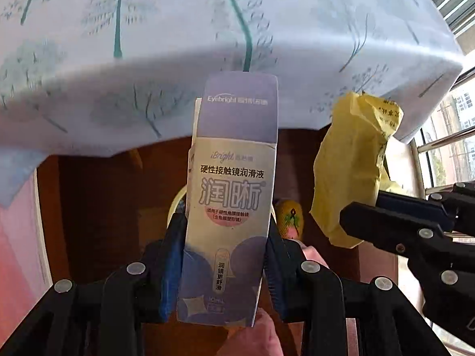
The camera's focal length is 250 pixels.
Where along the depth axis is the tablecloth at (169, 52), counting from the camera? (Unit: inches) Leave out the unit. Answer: 5.7
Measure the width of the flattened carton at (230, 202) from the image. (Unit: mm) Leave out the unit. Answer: 36
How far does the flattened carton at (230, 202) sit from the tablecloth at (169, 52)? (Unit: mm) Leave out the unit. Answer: 103
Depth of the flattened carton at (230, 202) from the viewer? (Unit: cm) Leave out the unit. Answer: 10.1
